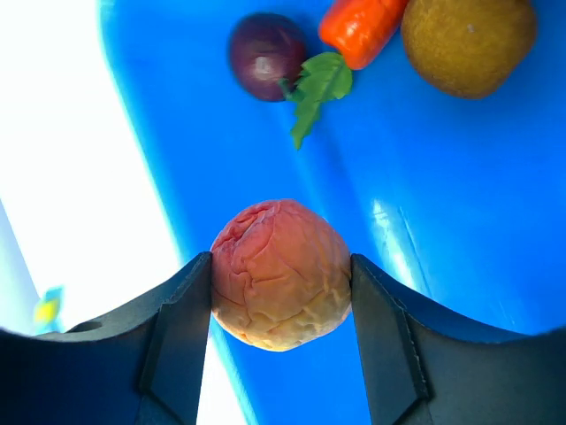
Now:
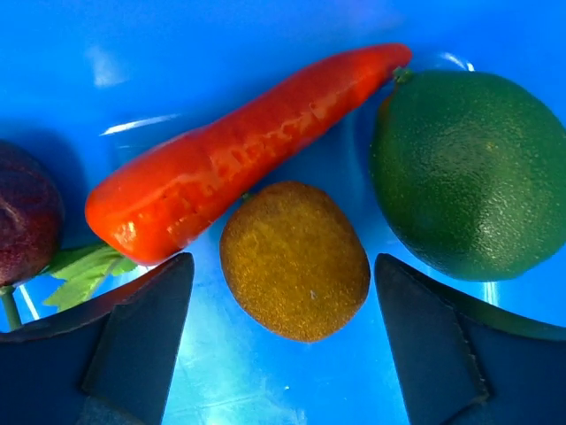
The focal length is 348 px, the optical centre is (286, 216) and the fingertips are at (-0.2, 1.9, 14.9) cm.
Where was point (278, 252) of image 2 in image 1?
[439, 3]
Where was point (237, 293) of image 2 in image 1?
[414, 55]
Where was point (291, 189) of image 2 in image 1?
out of view
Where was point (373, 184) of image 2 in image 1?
out of view
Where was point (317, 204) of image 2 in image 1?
out of view
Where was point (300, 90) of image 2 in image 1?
out of view
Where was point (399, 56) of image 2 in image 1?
out of view
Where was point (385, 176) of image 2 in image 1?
out of view
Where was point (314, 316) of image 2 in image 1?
[475, 50]
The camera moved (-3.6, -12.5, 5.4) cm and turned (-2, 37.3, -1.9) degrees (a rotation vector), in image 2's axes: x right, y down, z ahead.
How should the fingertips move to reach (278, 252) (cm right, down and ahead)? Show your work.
Same point in image 1: (439, 3)
Lens distortion: small
With the camera's turn undone = (439, 3) rotated by (2, -37.3, 1.9) degrees = (210, 2)
Parallax in y = 2 - 252 = -250 px
Pixels from centre = 2 - 216 = -214 px
Depth = (focal length * move down - pixels from centre * move ahead) / parallax = (348 * (-12.5) - (-214) * 5.4) / (-250) = (-4350 - (-1155.6)) / (-250) = -3194.4 / (-250) = 12.8 cm
Right of the camera = (x - centre x) * depth / focal length = (278 - 286) * 12.8 / 348 = -0.3 cm
Down from the camera = (y - centre y) * depth / focal length = (252 - 216) * 12.8 / 348 = 1.3 cm
From the fingertips = (right, down, depth) - fingertips = (-0.3, 1.3, 12.8) - (-0.2, 1.9, 14.9) = (-0.1, -0.6, -2.1) cm
Between the fingers? no
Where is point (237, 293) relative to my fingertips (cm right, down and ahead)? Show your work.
Same point in image 1: (414, 55)
Lens distortion: small
With the camera's turn undone = (414, 55) rotated by (2, -37.3, 1.9) degrees = (185, 44)
Parallax in y = 44 - 293 = -249 px
Pixels from centre = 44 - 216 = -172 px
Depth = (focal length * move down - pixels from centre * move ahead) / parallax = (348 * (-12.5) - (-172) * 5.4) / (-249) = (-4350 - (-928.8)) / (-249) = -3421.2 / (-249) = 13.7 cm
Right of the camera = (x - centre x) * depth / focal length = (237 - 286) * 13.7 / 348 = -1.9 cm
Down from the camera = (y - centre y) * depth / focal length = (293 - 216) * 13.7 / 348 = 3.0 cm
From the fingertips = (right, down, depth) - fingertips = (-1.9, 3.0, 13.7) - (-0.2, 1.9, 14.9) = (-1.7, 1.1, -1.2) cm
Between the fingers? yes
